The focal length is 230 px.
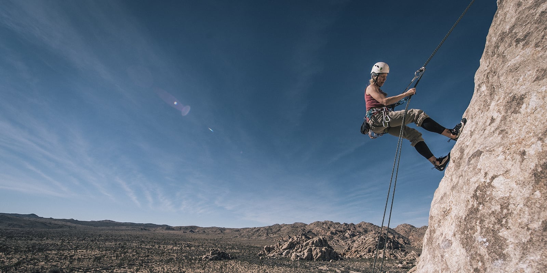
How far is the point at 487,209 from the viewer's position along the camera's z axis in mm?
2348

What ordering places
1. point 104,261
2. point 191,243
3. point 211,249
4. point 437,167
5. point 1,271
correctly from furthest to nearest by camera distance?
point 191,243 → point 211,249 → point 104,261 → point 1,271 → point 437,167

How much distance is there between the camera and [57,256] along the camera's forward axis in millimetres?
28984

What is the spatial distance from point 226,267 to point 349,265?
16282 mm

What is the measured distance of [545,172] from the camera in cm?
198

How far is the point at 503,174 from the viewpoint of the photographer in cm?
233

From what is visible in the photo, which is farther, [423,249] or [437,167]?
[437,167]

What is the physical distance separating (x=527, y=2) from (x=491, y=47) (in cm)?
72

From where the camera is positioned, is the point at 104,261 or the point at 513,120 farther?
the point at 104,261

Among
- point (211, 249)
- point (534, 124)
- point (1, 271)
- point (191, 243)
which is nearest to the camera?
point (534, 124)

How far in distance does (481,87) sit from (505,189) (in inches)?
92.7

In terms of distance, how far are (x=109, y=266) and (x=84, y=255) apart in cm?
945

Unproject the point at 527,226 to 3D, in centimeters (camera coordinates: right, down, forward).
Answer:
(213, 76, 197)

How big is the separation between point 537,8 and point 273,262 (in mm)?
36585

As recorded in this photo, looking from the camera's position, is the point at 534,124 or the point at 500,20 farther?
the point at 500,20

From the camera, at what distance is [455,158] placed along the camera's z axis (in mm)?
3566

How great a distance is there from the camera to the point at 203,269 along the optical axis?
86.1ft

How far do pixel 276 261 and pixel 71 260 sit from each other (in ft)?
83.3

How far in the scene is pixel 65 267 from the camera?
2369 centimetres

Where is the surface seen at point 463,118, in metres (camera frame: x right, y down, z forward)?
(3.35, -0.31, 4.13)

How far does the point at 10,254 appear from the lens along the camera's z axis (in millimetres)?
28156

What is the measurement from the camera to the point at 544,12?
9.55 feet

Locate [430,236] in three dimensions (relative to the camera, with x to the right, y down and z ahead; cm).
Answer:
(228, 145, 341)
